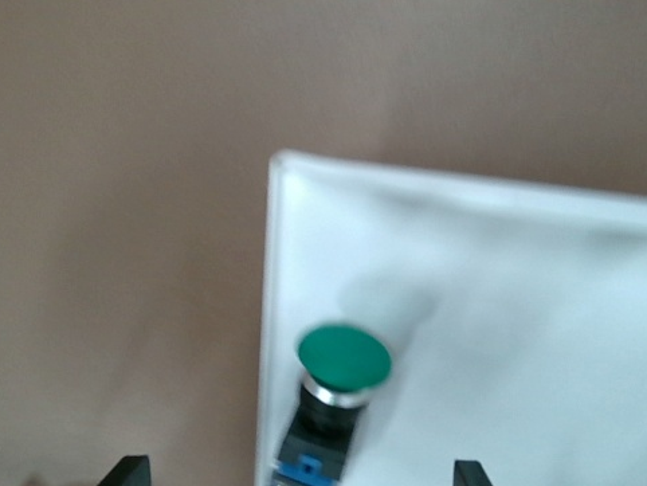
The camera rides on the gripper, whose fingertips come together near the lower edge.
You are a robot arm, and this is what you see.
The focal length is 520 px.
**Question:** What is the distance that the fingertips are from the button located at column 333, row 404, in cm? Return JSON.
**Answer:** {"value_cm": 5}

